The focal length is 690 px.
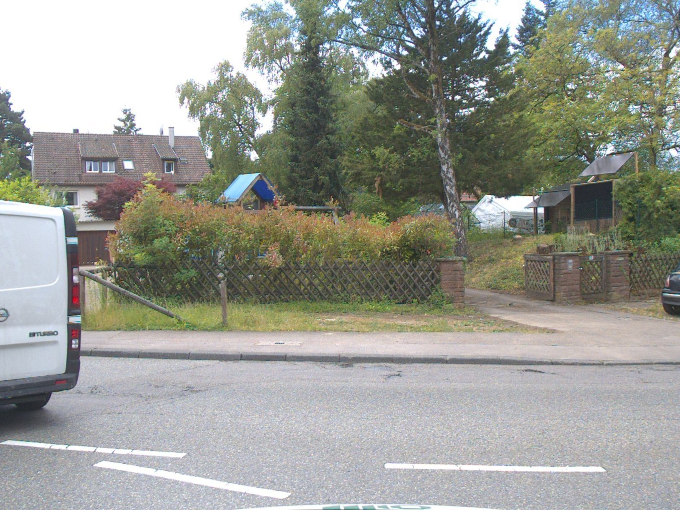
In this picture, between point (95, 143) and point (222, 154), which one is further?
point (95, 143)

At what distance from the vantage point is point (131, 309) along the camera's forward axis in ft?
44.4

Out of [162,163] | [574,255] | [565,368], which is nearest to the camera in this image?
[565,368]

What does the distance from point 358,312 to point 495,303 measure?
418 centimetres

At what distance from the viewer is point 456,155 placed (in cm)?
2537

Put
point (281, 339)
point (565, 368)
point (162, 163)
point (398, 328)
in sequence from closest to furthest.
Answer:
point (565, 368), point (281, 339), point (398, 328), point (162, 163)

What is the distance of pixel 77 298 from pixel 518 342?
7.39 m

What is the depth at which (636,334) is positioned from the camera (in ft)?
40.5

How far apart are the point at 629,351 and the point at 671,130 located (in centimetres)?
1728

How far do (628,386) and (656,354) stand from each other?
2649 millimetres

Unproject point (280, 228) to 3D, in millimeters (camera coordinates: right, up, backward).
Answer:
(-1322, 569, -15279)

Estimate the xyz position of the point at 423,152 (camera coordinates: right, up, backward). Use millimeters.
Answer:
(2803, 3282, -23047)

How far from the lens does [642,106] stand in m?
27.8

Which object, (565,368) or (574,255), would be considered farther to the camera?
(574,255)

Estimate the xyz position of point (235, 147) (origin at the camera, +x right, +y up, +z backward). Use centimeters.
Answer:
(-627, 613, -4114)

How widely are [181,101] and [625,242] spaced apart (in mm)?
27254

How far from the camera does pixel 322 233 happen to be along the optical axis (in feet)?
52.3

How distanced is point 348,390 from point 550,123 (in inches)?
944

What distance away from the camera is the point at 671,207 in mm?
21628

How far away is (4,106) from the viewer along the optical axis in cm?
7097

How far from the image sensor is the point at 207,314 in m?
13.4

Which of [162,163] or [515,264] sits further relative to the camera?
[162,163]

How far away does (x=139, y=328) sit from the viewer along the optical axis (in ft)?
40.8
